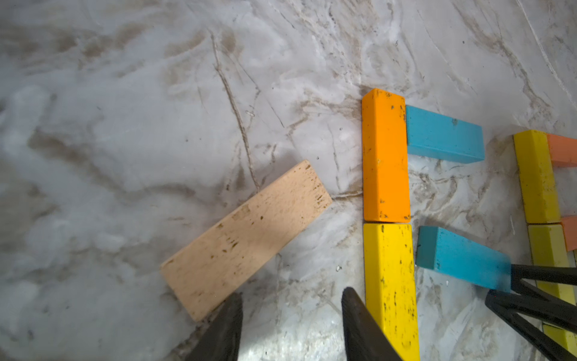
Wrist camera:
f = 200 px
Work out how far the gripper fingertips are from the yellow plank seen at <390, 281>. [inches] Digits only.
2.9

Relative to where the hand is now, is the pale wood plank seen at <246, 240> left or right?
left

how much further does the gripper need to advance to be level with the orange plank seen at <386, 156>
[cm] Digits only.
7.0

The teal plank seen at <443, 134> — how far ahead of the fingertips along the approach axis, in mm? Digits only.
98

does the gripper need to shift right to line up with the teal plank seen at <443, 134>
yes

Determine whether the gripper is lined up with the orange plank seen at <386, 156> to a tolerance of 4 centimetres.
no

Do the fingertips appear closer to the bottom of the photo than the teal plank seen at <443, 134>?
yes

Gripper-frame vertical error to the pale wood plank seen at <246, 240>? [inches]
up by 0.8

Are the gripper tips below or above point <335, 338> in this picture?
above

